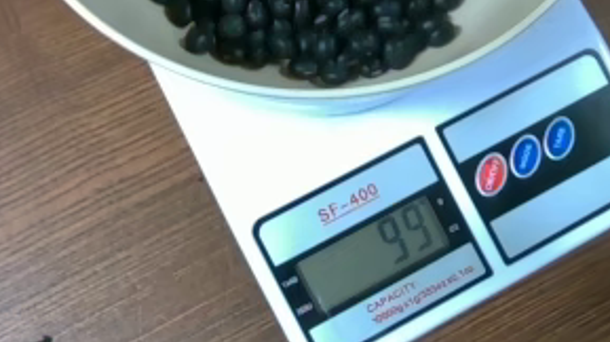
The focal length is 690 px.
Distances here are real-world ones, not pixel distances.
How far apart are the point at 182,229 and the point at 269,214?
4.1 centimetres

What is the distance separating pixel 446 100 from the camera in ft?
0.80

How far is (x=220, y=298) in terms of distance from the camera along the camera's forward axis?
0.26m

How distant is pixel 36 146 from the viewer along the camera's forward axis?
27.4cm

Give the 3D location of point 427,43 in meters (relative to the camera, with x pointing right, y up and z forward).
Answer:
(0.040, 0.042, 0.221)

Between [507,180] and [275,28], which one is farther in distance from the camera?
[507,180]

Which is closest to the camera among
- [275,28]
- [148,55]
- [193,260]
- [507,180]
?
[148,55]

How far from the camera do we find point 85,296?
0.26 m

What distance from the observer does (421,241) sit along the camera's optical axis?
24.1 centimetres

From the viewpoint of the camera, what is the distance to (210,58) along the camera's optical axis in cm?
22.0

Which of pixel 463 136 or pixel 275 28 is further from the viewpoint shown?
pixel 463 136

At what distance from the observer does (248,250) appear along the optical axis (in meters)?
0.24

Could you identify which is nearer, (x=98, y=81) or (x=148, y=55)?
(x=148, y=55)

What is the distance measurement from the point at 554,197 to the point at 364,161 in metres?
0.07

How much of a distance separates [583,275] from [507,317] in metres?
0.03

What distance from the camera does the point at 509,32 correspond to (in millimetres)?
163

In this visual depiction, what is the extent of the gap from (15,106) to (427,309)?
0.568 ft

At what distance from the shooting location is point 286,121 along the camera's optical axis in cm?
24.5

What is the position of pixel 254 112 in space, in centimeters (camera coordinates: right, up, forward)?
(-1.7, 2.1, 24.7)

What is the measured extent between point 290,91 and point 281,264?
0.310ft

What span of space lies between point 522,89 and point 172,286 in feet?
0.48

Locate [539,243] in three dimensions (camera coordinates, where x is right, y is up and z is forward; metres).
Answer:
(0.085, -0.026, 0.240)

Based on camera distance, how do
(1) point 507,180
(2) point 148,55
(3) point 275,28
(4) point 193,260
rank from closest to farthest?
(2) point 148,55, (3) point 275,28, (1) point 507,180, (4) point 193,260
